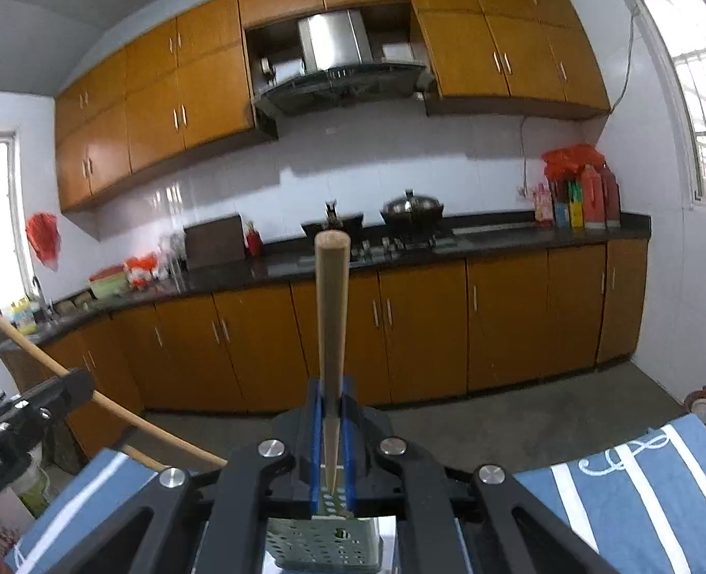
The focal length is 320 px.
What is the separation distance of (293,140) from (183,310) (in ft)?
3.803

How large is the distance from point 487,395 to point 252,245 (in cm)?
158.6

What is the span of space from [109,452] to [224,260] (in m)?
1.557

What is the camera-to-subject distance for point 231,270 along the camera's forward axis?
1.661 metres

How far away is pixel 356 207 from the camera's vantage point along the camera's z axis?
1842 mm

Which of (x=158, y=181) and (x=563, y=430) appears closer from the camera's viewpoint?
(x=563, y=430)

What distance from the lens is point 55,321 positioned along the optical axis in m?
1.261

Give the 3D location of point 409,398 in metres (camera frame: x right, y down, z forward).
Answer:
(0.289, 0.549, 1.518)

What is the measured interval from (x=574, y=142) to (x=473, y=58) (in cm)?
97.5

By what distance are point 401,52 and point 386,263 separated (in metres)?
1.388

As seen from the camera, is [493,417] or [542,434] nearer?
[542,434]

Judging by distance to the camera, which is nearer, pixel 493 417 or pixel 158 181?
pixel 493 417

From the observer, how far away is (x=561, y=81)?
47.84 inches

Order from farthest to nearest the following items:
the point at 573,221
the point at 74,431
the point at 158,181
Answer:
the point at 158,181 > the point at 573,221 > the point at 74,431

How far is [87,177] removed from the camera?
149.0cm

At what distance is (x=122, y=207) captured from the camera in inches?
75.74

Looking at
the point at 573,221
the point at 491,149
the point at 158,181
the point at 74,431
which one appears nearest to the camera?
the point at 74,431

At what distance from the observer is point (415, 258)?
1.324m

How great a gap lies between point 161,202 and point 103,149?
59.9cm

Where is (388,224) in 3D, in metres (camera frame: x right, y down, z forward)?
(0.181, -0.314, 1.584)

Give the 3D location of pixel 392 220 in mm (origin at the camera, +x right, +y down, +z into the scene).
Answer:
(196, -326, 1551)

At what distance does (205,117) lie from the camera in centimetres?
138.6

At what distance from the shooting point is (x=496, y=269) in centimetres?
131.4
